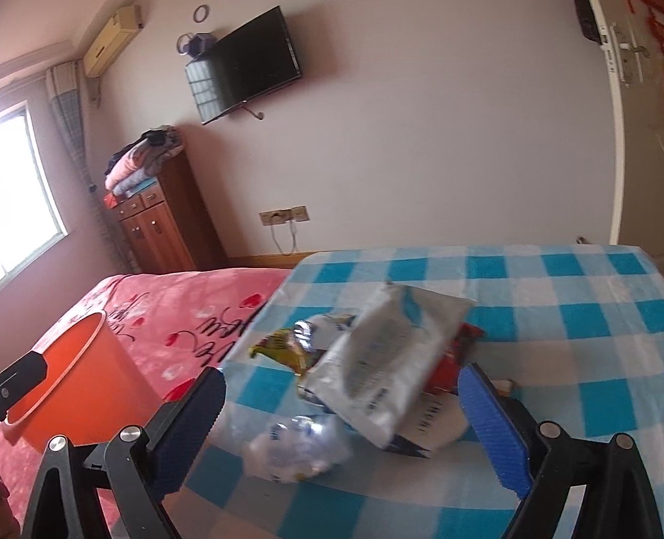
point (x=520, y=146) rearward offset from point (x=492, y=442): 38.5in.
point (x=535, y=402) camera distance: 7.5in.
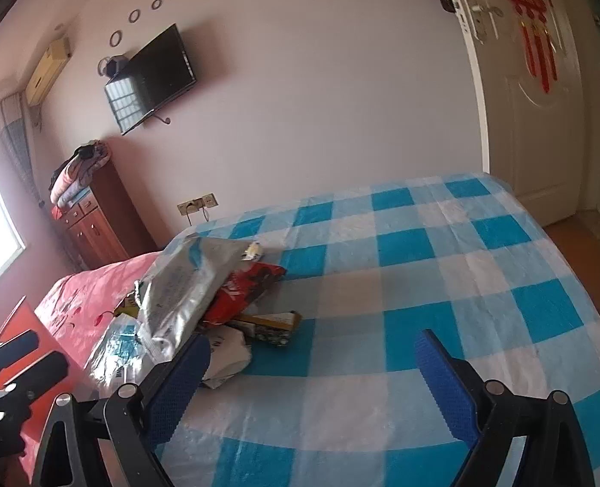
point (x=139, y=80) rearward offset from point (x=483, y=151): 14.8in.
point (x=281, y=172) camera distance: 57.8in.
